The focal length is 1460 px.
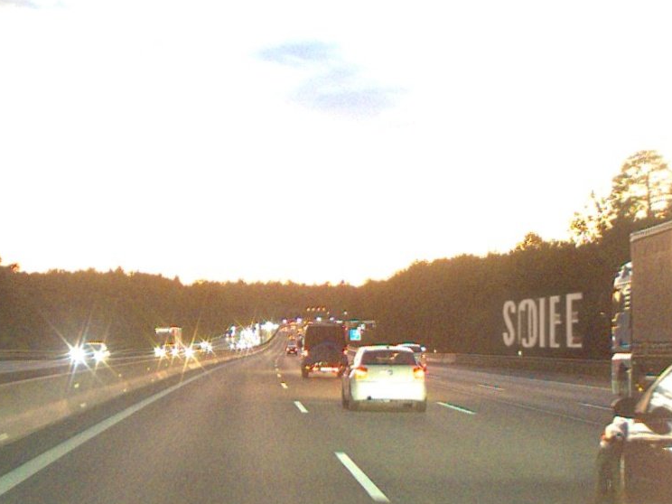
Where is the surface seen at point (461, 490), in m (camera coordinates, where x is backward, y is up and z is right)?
(-15.79, -2.47, 1.35)

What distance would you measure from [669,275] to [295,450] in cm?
1310

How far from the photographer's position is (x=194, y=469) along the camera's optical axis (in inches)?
706

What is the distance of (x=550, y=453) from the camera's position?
21.0 metres

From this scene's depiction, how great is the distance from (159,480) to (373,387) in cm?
1541

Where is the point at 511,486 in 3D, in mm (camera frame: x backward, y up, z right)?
(-16267, -2494, 1956)

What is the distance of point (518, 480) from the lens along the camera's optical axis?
1692 centimetres

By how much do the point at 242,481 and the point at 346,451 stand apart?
5199 millimetres

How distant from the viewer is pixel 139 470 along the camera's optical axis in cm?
1769

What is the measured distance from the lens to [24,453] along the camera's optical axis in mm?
19796

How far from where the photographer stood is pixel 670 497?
377 inches

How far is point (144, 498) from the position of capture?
1448 cm

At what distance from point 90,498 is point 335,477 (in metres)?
3.64

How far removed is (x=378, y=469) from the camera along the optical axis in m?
18.3

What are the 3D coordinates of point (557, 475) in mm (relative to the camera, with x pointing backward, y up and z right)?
(-17588, -2565, 2665)

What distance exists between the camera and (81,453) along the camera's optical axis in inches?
792
